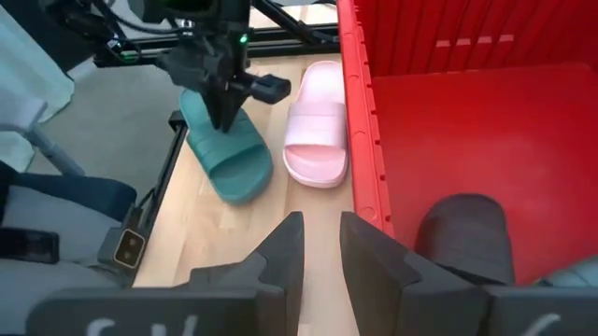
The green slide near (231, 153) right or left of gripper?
Left
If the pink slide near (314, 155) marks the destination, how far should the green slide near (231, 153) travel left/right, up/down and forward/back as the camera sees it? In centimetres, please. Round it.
Right 12 cm, down 0 cm and forward 1 cm
